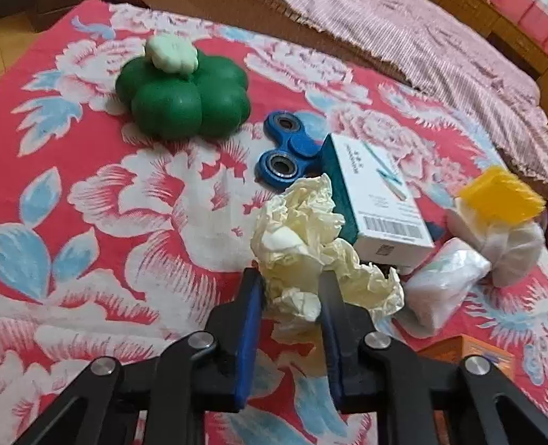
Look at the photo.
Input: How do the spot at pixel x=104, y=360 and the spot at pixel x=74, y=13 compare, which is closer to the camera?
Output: The spot at pixel x=104, y=360
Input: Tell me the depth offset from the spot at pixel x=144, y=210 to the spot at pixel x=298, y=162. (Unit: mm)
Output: About 48 mm
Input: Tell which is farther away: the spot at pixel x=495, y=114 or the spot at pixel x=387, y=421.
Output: The spot at pixel x=495, y=114
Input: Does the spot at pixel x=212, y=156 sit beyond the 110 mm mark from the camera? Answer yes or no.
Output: Yes
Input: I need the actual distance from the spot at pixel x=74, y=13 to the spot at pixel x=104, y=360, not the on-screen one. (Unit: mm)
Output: About 348 mm
